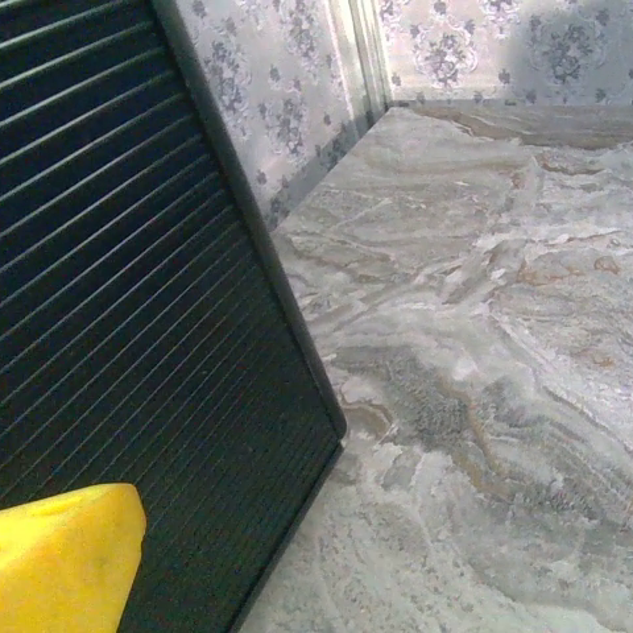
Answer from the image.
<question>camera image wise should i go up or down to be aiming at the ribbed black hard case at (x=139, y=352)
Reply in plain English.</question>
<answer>Direction: up.</answer>
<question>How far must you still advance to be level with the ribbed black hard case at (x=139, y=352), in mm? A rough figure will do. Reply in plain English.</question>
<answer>34 millimeters forward.</answer>
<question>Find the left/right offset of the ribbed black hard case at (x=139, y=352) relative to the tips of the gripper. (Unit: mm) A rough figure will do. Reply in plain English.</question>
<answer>Estimate: 59 millimeters left.</answer>
